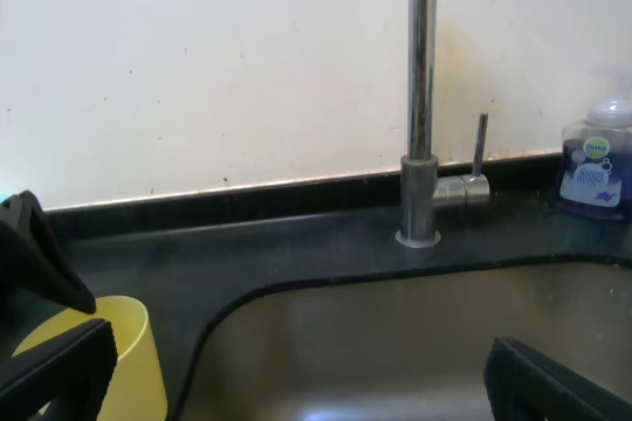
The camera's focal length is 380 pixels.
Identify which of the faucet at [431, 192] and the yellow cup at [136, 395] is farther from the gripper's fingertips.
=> The faucet.
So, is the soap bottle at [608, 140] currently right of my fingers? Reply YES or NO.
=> YES.
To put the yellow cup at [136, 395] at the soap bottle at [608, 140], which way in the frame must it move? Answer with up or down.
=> Up.
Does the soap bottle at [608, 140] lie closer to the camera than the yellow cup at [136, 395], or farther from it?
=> Farther.
